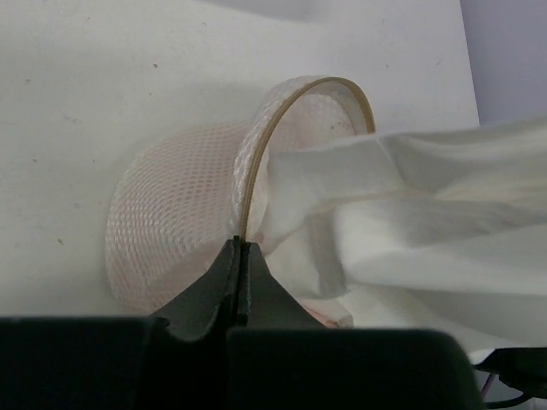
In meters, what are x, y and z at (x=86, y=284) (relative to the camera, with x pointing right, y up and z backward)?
(-0.119, -0.050, -0.244)

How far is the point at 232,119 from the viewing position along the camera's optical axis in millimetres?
332

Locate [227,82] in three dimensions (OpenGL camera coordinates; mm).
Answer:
(-39, 104, -333)

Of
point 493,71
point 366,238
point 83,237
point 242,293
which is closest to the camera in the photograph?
point 242,293

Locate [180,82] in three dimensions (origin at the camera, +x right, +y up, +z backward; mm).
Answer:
(-72, 95, -302)

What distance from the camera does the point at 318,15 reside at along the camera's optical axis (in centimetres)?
42.2

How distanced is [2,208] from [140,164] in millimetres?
88

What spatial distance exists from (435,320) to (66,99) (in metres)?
0.248

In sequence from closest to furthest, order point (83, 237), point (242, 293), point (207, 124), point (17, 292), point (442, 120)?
point (242, 293), point (17, 292), point (83, 237), point (207, 124), point (442, 120)

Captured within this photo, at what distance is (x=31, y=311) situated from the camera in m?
0.223

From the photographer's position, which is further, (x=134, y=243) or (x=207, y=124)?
(x=207, y=124)

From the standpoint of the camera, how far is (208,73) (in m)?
0.320

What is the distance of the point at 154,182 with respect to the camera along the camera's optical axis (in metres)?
0.269

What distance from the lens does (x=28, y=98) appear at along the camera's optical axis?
230mm

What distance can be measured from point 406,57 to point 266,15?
10.03 inches

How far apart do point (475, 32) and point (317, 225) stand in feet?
2.344

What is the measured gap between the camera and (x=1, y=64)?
0.729 feet

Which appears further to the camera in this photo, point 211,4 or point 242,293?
point 211,4

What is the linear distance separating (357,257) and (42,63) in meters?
0.222

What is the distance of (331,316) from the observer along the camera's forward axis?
7.58 inches

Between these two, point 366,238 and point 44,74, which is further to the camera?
point 44,74

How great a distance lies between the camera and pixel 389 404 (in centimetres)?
3.0
